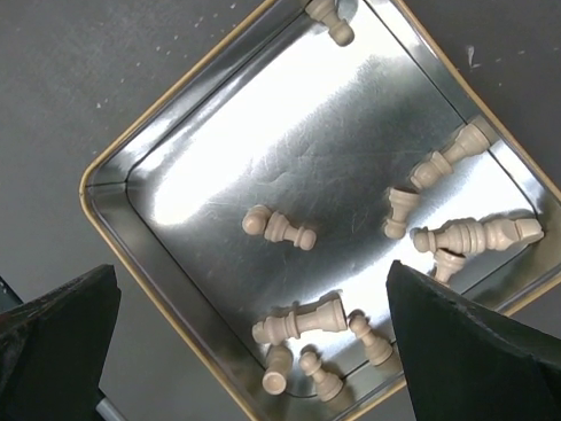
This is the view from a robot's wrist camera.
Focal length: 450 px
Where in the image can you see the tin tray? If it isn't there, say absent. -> (219, 141)
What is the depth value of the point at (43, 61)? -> 11.0 inches
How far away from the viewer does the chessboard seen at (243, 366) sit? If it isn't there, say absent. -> absent
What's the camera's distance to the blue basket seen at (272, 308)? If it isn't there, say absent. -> absent
